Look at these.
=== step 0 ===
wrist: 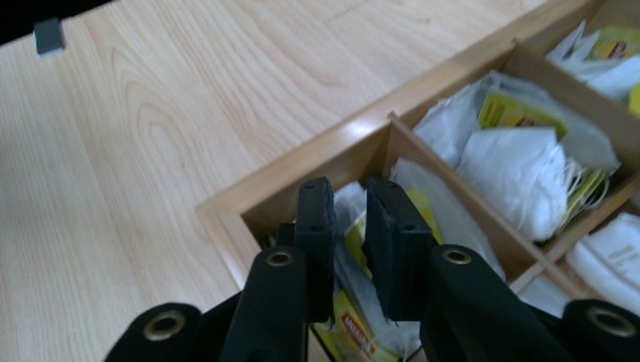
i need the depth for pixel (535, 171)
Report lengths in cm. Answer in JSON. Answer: {"value_cm": 11.3}
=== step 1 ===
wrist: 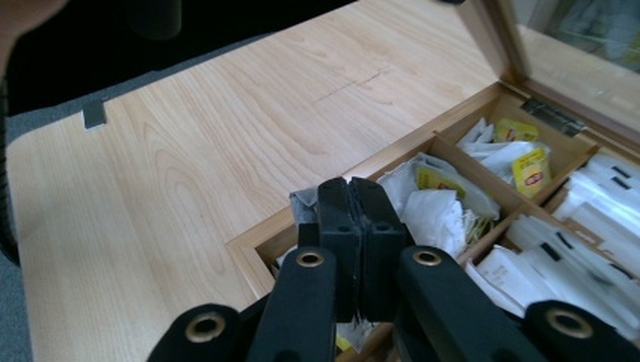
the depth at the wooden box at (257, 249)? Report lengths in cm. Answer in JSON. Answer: {"value_cm": 17.3}
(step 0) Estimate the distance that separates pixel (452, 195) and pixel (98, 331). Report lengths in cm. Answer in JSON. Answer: {"value_cm": 18.1}
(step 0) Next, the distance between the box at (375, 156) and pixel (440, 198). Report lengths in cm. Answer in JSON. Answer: {"value_cm": 3.2}
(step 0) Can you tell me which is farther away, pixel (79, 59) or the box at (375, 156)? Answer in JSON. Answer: {"value": "pixel (79, 59)"}
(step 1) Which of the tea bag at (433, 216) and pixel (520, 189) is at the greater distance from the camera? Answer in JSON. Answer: {"value": "pixel (520, 189)"}
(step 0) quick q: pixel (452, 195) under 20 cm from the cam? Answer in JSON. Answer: {"value": true}
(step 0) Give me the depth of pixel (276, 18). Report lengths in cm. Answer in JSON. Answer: {"value_cm": 27.7}
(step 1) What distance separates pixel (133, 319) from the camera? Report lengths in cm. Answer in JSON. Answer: {"value_cm": 22.5}
